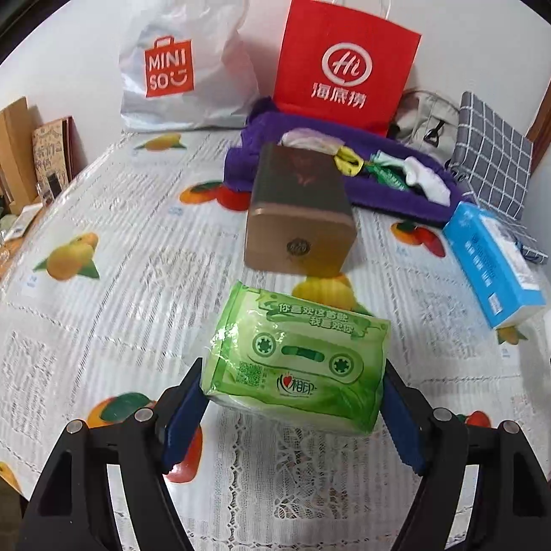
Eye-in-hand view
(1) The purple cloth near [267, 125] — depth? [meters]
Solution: approx. 0.33 m
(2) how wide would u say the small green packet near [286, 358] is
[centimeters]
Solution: approx. 5 cm
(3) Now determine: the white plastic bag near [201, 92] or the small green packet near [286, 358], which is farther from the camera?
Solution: the white plastic bag
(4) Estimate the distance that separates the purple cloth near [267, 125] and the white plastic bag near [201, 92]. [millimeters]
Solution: approx. 119 mm
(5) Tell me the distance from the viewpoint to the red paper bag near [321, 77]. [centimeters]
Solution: approx. 33 cm
